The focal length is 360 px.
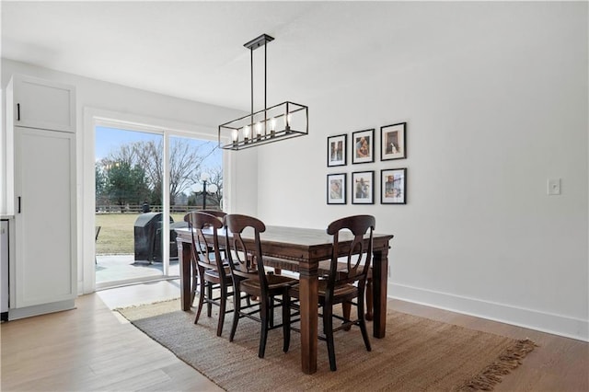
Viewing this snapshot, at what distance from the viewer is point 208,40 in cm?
310

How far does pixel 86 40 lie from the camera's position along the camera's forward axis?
120 inches

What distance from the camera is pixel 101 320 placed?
9.96ft

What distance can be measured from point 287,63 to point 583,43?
7.95 feet

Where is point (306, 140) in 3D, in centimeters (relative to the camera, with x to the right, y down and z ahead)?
(17, -75, 489)

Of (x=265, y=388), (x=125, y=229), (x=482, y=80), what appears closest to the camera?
(x=265, y=388)

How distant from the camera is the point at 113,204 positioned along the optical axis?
433 cm

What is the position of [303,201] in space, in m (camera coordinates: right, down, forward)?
(0.12, 0.08, 4.93)

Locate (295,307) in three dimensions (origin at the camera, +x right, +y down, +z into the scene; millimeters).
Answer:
(10, 770, 2484)

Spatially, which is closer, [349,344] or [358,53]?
[349,344]

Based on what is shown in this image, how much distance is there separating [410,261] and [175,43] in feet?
10.1

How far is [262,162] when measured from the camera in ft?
18.4

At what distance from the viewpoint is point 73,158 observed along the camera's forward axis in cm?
338

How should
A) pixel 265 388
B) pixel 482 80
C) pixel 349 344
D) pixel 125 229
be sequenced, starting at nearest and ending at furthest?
pixel 265 388 → pixel 349 344 → pixel 482 80 → pixel 125 229

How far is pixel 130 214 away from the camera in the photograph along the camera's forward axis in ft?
14.6

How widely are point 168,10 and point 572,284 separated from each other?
11.9 feet

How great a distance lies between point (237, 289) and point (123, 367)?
0.83 m

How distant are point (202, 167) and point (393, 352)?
12.1 ft

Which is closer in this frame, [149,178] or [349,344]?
[349,344]

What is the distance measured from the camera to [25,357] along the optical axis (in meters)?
2.31

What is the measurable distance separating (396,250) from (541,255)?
1.34 meters

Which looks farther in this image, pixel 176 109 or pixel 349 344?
pixel 176 109

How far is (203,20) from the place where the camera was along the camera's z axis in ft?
9.01
